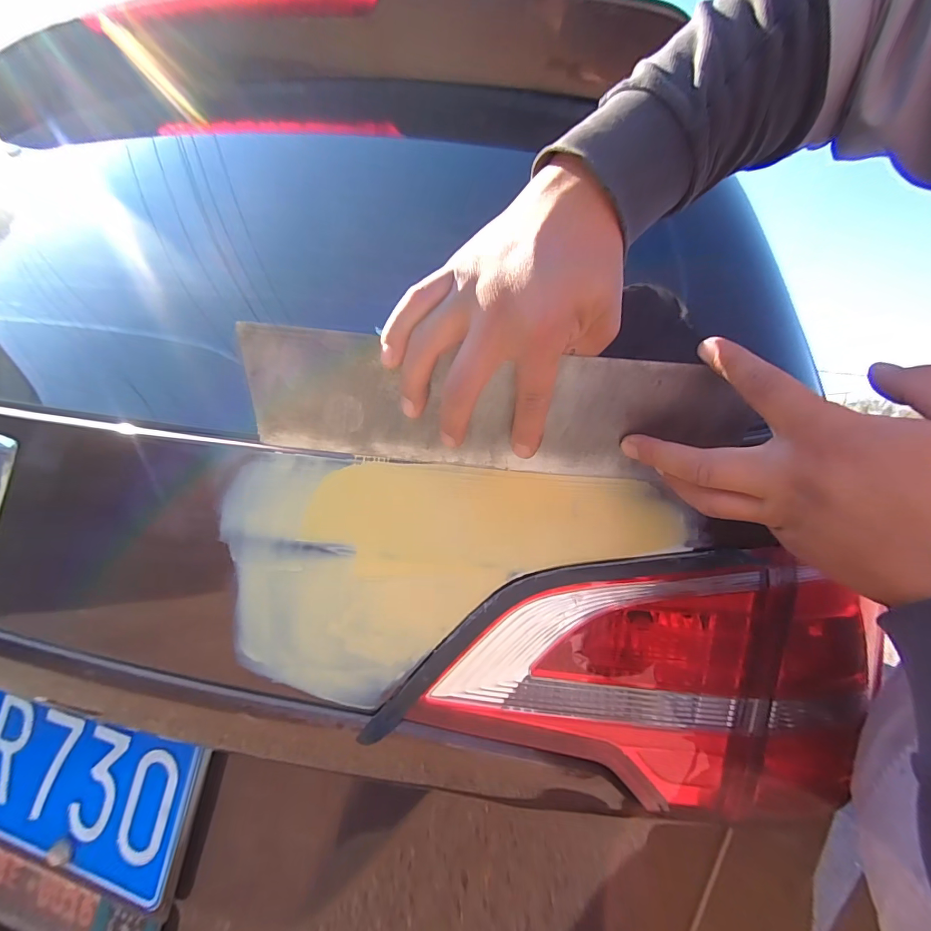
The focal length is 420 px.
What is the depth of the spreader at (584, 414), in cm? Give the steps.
Edge pixels: (245, 378), (756, 428)
Physical size ≈ 34.4 cm
Size in pixels = √((756 - 245)² + (428 - 378)²) = 513 px
Distance = focal length × physical size / size in pixels = 420 × 34.4 / 513 = 28.2 cm
